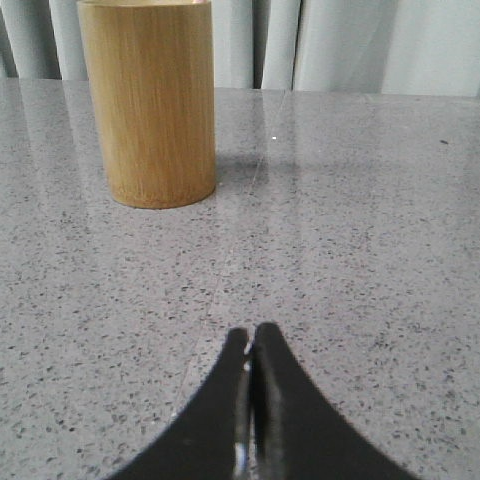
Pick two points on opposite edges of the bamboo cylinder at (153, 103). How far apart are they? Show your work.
Real size ≈ 7.8 cm
Edge pixels: (93, 105), (214, 102)
Apparent size = √((214 − 93)² + (105 − 102)²) = 121 px
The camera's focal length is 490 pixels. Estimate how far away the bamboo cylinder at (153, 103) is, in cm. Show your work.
Distance = focal length × real size / apparent size = 490 × 7.8 / 121 = 31.6 cm
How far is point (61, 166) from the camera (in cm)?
40.6
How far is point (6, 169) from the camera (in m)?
0.401
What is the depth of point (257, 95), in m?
0.622
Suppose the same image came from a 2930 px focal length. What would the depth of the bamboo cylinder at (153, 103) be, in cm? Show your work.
Distance = focal length × real size / apparent size = 2930 × 7.8 / 121 = 188.9 cm
